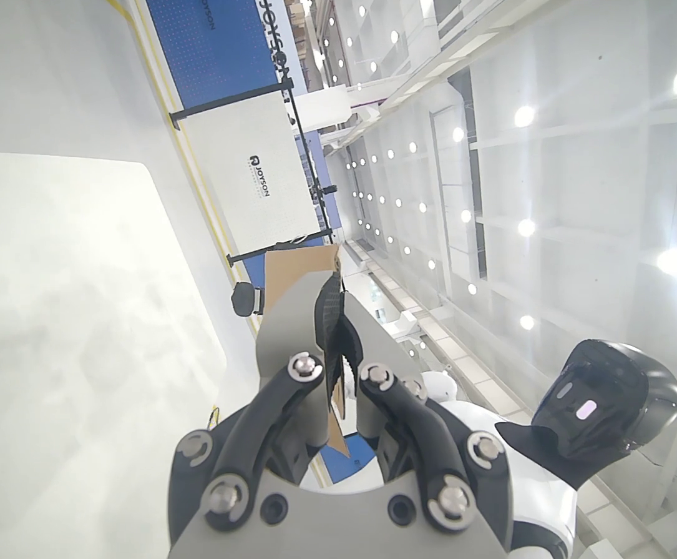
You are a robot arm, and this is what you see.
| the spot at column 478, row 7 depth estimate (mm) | 4146 |
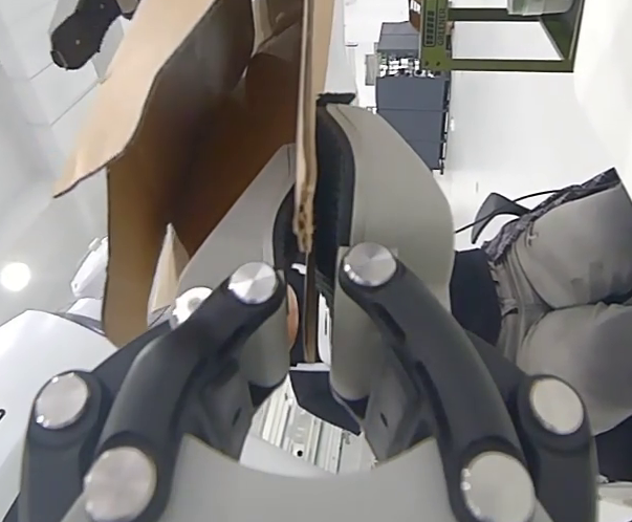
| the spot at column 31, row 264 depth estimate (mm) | 4423 |
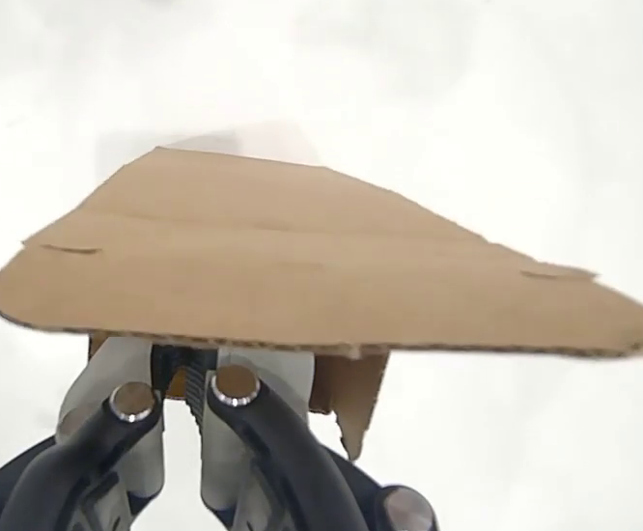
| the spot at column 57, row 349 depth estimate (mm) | 224 |
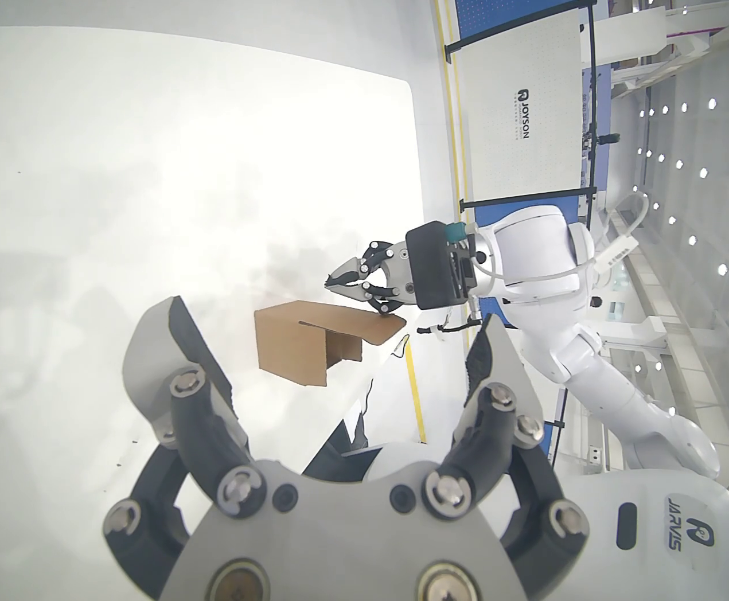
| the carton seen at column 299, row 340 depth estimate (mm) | 308 |
